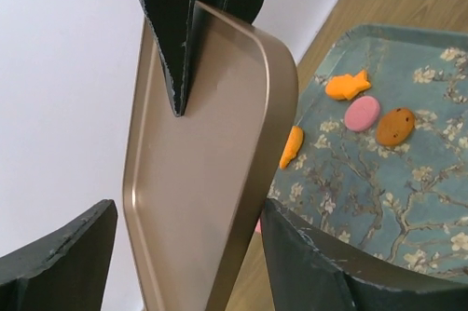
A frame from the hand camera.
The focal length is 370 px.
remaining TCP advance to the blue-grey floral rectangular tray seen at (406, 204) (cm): 10.8
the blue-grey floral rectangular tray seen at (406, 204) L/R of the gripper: right
